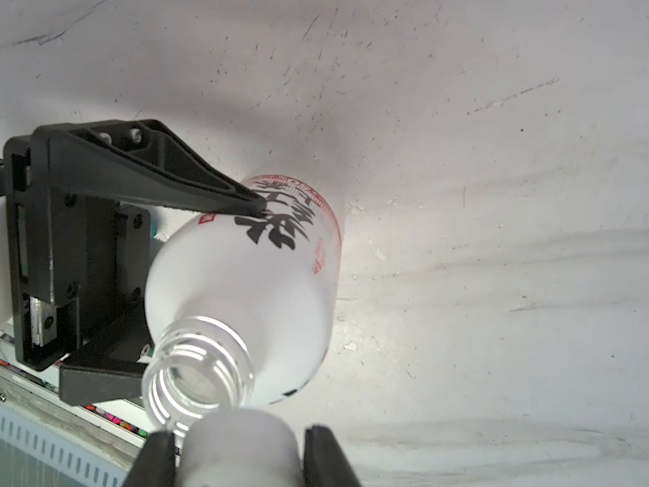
I want to know how far the point at (x=117, y=362) is from the white bottle cap seen at (x=237, y=480).
A: 9.0 cm
B: 12.9 cm

B: 12.9 cm

In the actual world, the point at (x=473, y=423) is how far from the point at (x=247, y=46)?
A: 16.0 cm
B: 31.8 cm

B: 31.8 cm

What is the direct line distance between the point at (x=189, y=96) and the point at (x=215, y=362)?
A: 40.0 cm
B: 25.4 cm

B: 25.4 cm

Of the white bottle cap seen at (x=237, y=480) and the point at (x=189, y=96), which lies nearer to the camera?
A: the point at (x=189, y=96)
B: the white bottle cap seen at (x=237, y=480)

B: the white bottle cap seen at (x=237, y=480)

hey which is further back, the point at (x=473, y=423) or the point at (x=247, y=46)
A: the point at (x=247, y=46)
B: the point at (x=473, y=423)

B: the point at (x=473, y=423)

